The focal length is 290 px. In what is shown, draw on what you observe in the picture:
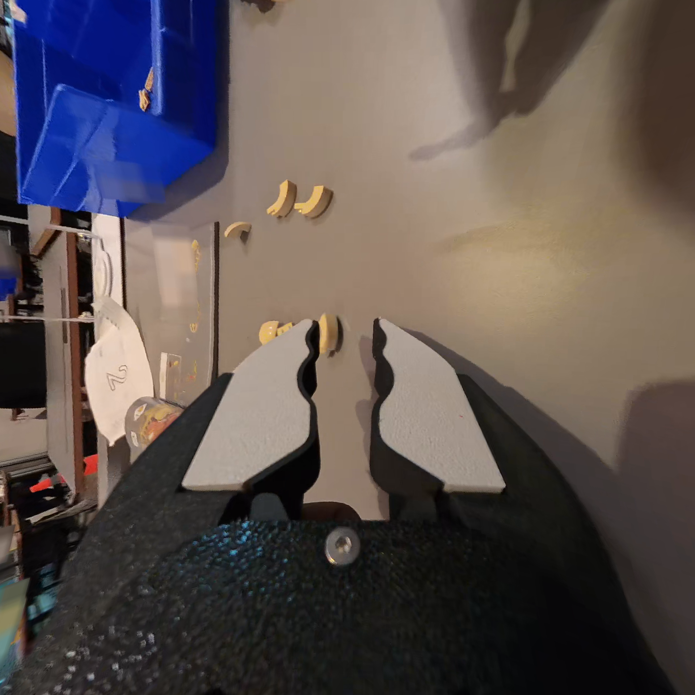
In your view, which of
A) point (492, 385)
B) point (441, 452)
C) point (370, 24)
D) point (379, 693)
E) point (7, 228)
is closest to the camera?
point (379, 693)

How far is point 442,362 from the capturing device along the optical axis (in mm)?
99

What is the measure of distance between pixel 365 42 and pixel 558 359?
19.5 centimetres

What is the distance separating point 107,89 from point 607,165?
0.594 meters

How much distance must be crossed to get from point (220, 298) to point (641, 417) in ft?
0.918

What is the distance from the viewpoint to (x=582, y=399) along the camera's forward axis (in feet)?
0.356

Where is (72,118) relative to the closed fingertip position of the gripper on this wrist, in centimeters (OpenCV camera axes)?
(-19.6, -15.3, 6.6)

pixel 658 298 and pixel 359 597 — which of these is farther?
pixel 658 298

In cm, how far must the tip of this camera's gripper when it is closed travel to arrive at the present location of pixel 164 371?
28.9

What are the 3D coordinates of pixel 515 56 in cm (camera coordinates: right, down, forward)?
(6.8, -11.8, 11.8)

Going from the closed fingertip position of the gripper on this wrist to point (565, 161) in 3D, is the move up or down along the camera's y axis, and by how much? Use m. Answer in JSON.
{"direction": "up", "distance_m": 0.059}

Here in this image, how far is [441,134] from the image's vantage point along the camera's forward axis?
0.452ft

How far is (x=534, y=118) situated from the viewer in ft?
0.377

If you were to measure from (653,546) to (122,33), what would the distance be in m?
0.622

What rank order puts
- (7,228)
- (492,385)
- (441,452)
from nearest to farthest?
(441,452)
(492,385)
(7,228)

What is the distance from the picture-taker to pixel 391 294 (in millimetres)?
157

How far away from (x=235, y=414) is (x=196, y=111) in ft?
0.916

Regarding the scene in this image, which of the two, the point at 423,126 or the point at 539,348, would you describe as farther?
the point at 423,126

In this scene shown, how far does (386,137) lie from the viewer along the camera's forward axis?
15.6cm

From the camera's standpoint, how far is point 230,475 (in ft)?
0.209

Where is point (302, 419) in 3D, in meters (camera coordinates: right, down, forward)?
(-0.012, 0.019, 0.077)

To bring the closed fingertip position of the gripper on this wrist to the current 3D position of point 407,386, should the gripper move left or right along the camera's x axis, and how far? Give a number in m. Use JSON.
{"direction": "right", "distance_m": 0.019}

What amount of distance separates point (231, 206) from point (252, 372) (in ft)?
0.704

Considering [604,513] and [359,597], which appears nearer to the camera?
[359,597]

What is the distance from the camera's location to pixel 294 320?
0.673 ft

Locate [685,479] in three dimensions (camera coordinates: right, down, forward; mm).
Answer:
(108, 42, 93)

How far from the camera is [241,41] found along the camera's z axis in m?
0.234
